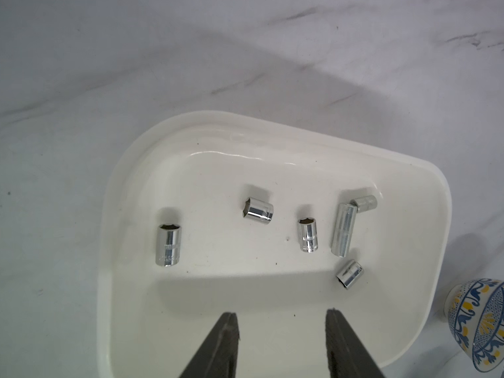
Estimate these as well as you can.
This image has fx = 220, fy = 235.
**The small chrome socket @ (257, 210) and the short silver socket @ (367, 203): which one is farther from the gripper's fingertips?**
The short silver socket

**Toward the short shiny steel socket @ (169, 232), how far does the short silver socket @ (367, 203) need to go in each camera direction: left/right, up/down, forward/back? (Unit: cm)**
16.4cm to the left, then 1.6cm down, then 6.5cm back

